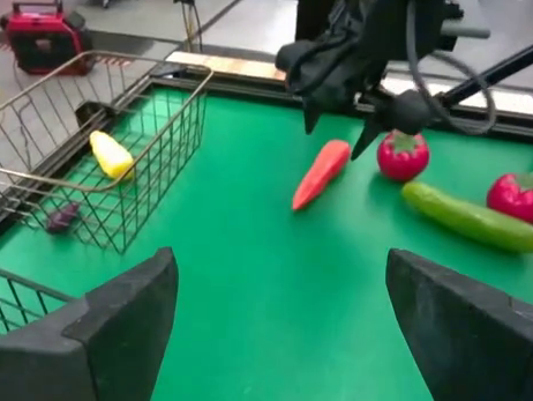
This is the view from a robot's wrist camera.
Q1. How far should you strafe to line up with the green fruit seen at (494, 229)?
A1. right 263 millimetres

Q2. lateral delta fingertips to the rounded red fruit seen at (522, 195)
A2. right 301 millimetres

Q3. Please report the left/right offset of the dark purple eggplant seen at (60, 218) from the gripper.
A3. left 248 millimetres

Q4. How far must the end effector move forward until its tips are level with the dark purple eggplant seen at (60, 218)?
A4. 331 millimetres

